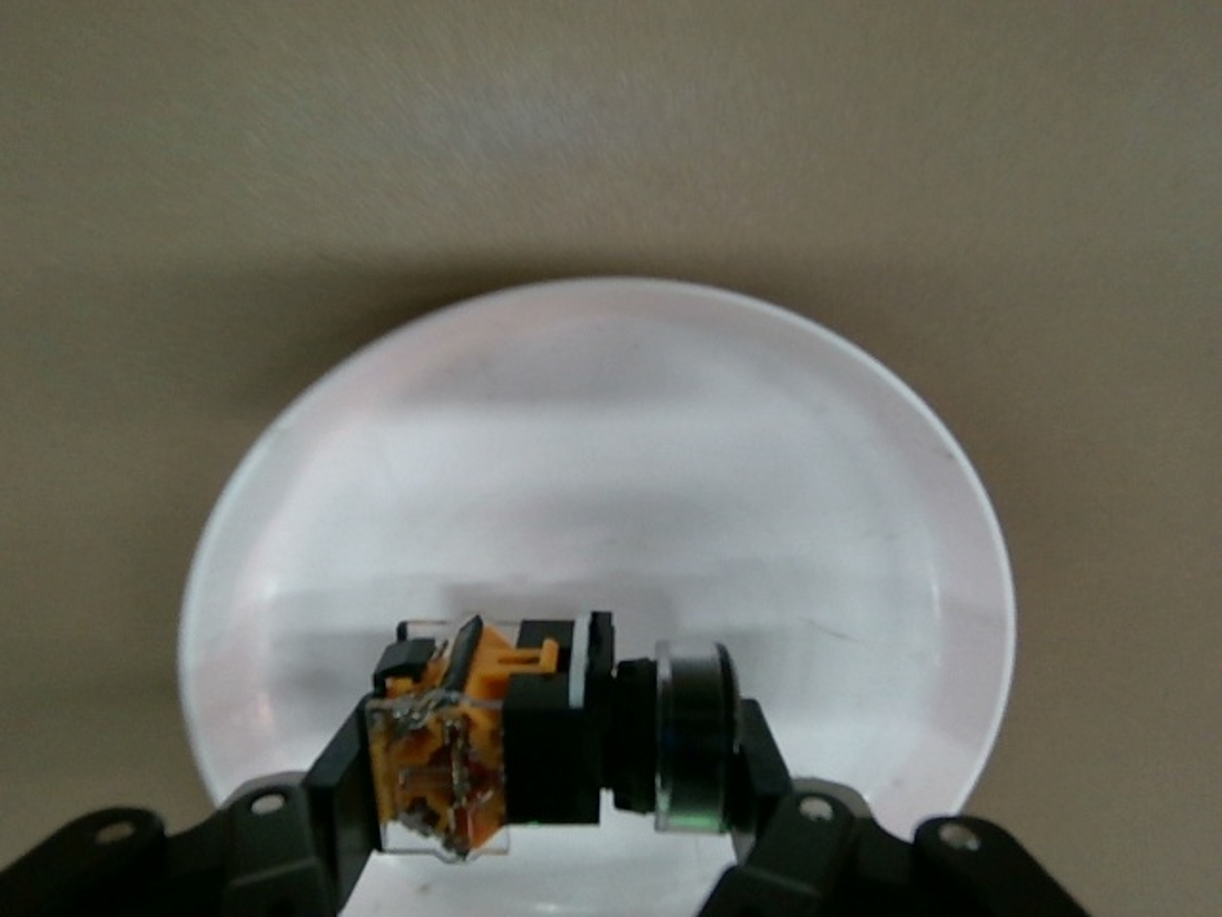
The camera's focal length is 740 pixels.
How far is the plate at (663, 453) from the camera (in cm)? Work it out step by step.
Actual size ≈ 17.0 cm
Opposite edges: (206, 528), (1007, 568)
Apparent size = √((1007 - 206)² + (568 - 528)²) = 802 px
Depth = focal length · actual size / apparent size = 740 · 17.0 / 802 = 15.7 cm
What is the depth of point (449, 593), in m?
0.174
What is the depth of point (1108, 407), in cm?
17.7
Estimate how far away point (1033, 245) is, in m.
0.164
